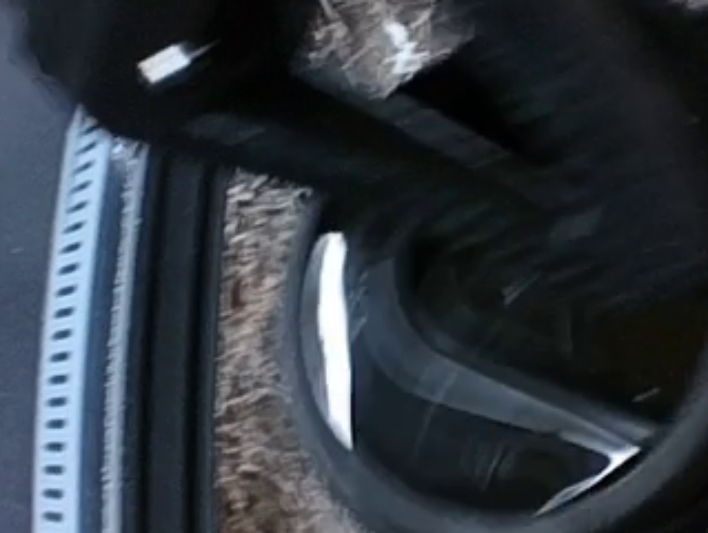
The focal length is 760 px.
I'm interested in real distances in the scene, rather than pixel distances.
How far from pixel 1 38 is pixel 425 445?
509mm

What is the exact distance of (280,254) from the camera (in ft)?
0.945

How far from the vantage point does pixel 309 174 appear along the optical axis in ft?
0.303

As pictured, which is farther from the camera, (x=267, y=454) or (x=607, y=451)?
(x=267, y=454)

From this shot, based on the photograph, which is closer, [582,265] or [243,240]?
[582,265]

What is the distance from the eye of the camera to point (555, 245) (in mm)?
87

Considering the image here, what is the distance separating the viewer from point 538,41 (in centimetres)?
6.8

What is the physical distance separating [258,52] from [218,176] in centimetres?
23.6

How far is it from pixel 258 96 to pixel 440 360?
0.049 meters

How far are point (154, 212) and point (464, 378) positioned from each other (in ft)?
0.836

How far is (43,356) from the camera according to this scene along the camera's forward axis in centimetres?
36.3

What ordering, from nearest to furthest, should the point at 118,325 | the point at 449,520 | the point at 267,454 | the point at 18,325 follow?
the point at 449,520 < the point at 267,454 < the point at 118,325 < the point at 18,325

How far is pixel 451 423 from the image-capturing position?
11.2 centimetres

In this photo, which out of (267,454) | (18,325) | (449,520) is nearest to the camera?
(449,520)

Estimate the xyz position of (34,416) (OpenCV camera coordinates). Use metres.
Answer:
(-0.163, 0.074, 0.358)

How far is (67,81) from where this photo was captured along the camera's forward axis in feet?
0.291

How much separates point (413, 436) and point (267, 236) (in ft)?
0.616

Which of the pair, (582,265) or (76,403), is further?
(76,403)

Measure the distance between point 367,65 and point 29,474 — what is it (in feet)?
0.836

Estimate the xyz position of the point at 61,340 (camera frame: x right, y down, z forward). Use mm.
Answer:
(-145, 36, 357)

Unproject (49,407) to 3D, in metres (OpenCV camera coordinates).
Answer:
(-0.151, 0.068, 0.351)

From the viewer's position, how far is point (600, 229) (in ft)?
0.272

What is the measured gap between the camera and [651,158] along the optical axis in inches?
2.91
